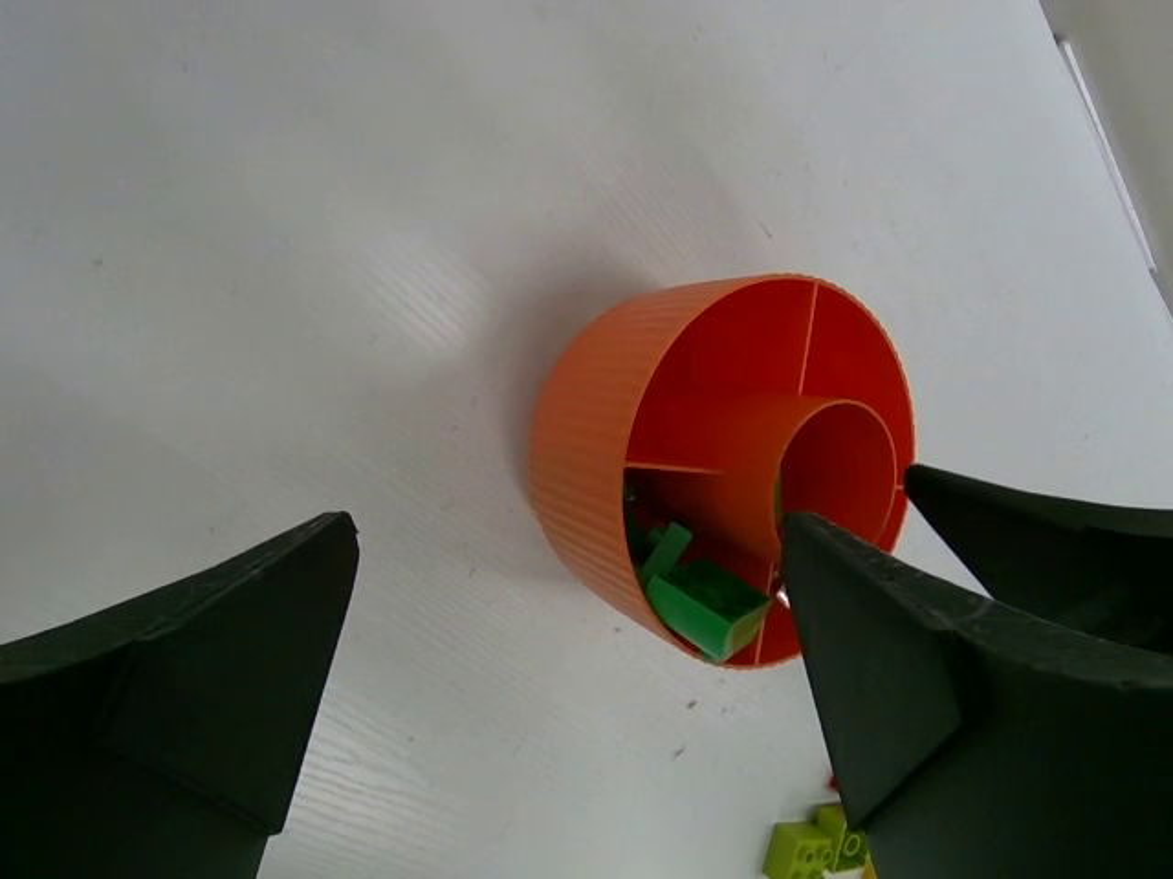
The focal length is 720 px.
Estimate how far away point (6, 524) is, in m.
0.23
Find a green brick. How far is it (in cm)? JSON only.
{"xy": [800, 846], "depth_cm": 42.3}
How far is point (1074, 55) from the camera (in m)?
0.49
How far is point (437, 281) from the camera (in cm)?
28.9
